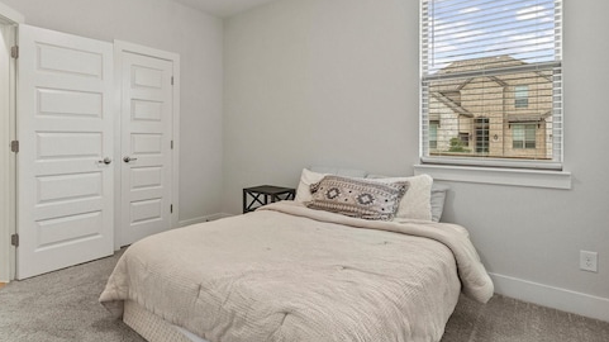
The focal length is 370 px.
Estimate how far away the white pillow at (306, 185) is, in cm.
328.3
